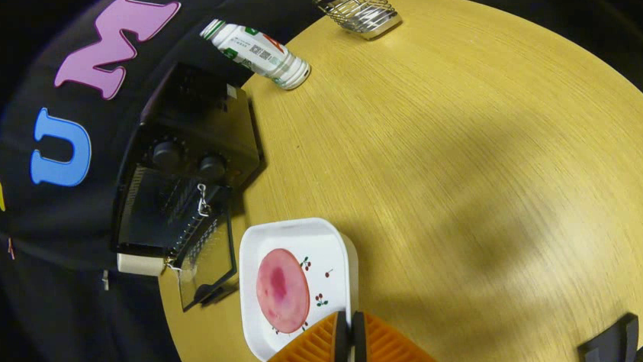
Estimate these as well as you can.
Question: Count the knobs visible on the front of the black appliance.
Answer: Two knobs

Question: Which is nearer to us in this shot, the desk at (486,159) or the bottle at (257,53)? Reply in plain English.
Answer: That's the desk.

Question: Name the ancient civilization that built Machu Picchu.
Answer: Machu Picchu was built by the Inca civilization.

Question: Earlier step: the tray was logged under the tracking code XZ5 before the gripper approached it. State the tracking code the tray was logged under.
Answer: XZ5

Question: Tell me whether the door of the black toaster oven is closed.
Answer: No, it's open.

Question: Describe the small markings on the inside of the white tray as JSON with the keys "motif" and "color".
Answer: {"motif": "cherries", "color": "red"}

